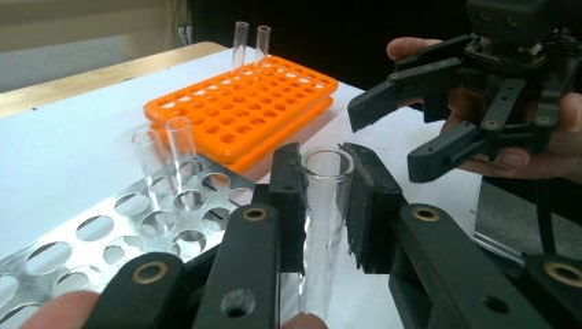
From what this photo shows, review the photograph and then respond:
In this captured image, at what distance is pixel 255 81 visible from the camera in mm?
394

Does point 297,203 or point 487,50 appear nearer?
point 297,203

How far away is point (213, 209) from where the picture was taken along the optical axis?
186 mm

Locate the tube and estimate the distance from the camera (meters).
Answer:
(324,226), 0.089 meters

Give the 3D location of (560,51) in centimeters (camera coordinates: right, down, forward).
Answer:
(16.4, -6.9, 18.0)

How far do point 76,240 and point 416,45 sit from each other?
0.265 metres

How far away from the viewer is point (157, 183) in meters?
0.195

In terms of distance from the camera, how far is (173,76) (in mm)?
477

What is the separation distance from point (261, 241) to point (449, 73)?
20.8 centimetres

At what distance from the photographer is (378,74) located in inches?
43.03

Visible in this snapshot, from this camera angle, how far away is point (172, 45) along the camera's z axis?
5.722ft

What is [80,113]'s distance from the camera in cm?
36.4

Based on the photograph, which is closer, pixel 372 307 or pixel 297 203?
pixel 297 203

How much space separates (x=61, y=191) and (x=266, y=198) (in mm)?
272

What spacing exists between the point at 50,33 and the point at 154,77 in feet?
4.161

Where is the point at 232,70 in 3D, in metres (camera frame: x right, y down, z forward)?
(-0.077, -0.125, 0.394)

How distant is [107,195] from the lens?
10.79 inches

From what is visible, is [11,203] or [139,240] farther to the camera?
[11,203]
